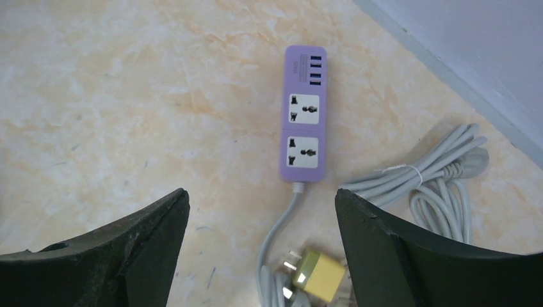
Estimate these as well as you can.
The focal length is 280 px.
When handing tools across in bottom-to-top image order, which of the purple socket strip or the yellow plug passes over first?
the yellow plug
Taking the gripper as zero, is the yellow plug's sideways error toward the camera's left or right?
right
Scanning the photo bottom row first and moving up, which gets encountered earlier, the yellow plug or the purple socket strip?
the yellow plug
